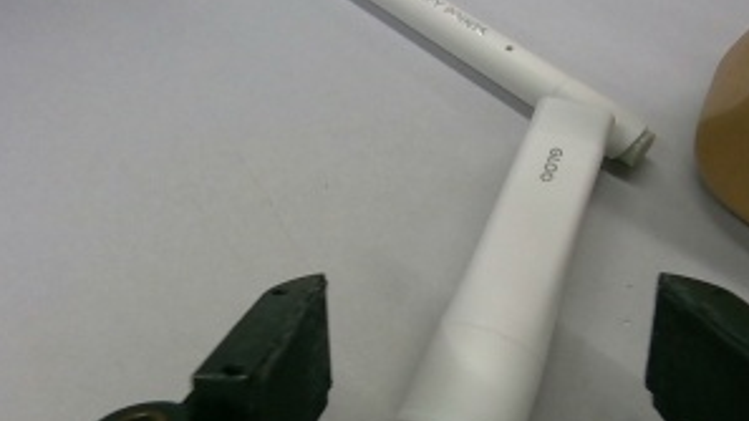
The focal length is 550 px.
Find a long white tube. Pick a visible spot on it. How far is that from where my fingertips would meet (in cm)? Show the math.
Where the fingertips would meet: pixel (483, 306), depth ≈ 11.2 cm
Long white tube: pixel (424, 11), depth ≈ 16.9 cm
Forward = object depth - fingertip depth = 16.9 - 11.2 = 5.7 cm
Right of the fingertips ≈ -1.4 cm
Down from the fingertips ≈ -8.8 cm
Straight-line distance = √(forward² + right² + down²) = √(5.7² + (-1.4)² + (-8.8)²) = 10.6 cm
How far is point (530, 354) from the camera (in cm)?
10.5
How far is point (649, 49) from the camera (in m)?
0.171
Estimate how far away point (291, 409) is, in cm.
7.4
